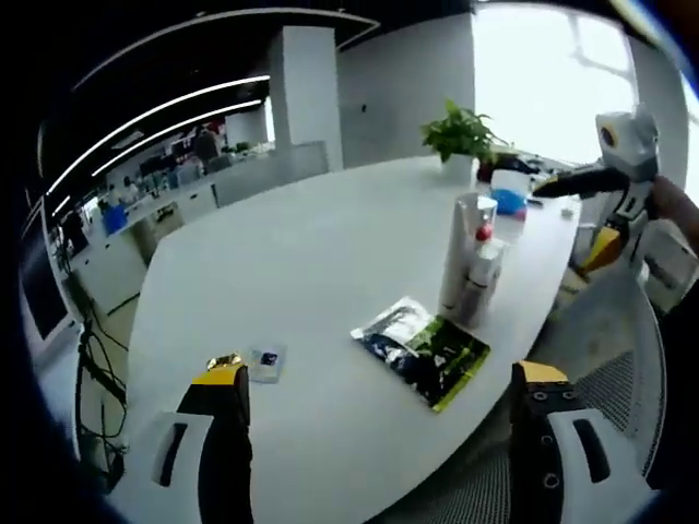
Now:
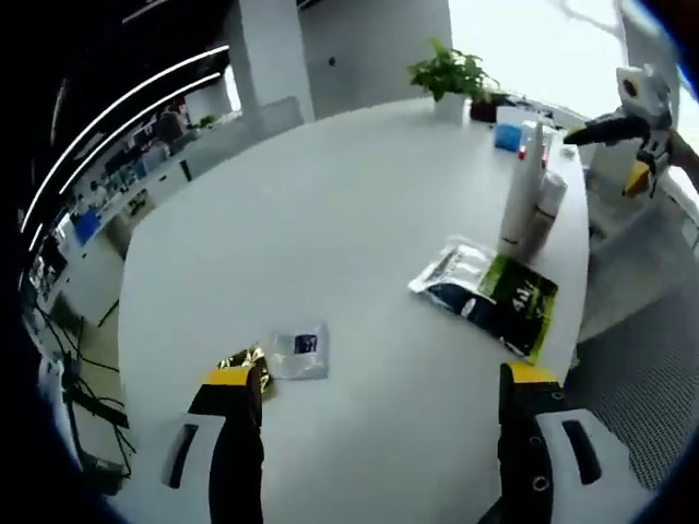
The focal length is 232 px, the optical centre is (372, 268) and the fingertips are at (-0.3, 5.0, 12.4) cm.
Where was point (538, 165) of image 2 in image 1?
[465, 239]
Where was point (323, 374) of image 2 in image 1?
[274, 382]
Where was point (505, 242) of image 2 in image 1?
[442, 307]
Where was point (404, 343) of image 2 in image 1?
[335, 374]
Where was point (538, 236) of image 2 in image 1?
[474, 303]
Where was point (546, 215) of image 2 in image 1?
[476, 285]
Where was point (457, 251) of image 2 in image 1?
[401, 310]
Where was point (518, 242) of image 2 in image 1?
[454, 308]
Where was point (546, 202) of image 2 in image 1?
[476, 272]
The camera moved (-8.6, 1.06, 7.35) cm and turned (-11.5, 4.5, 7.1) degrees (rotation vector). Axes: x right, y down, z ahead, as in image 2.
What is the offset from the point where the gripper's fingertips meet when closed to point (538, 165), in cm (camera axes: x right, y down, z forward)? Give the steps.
Same point in image 1: (465, 239)
Lens distortion: too large to triangulate
Estimated depth ≈ 16.2 cm
Right of the camera ≈ 15.8 cm
Down from the camera ≈ -9.8 cm
From the fingertips = (right, down, depth) - fingertips = (15.8, -9.8, 16.2) - (-0.3, 5.0, 12.4) = (16.1, -14.8, 3.8) cm
Would closing now pinch that exact spot? no
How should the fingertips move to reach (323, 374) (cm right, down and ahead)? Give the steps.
Same point in image 1: (274, 382)
Lens distortion: too large to triangulate
Estimated depth ≈ 19.3 cm
Right of the camera ≈ -4.5 cm
Down from the camera ≈ 9.8 cm
From the fingertips = (right, down, depth) - fingertips = (-4.5, 9.8, 19.3) - (-0.3, 5.0, 12.4) = (-4.2, 4.8, 6.9) cm
Would closing now pinch that exact spot? no
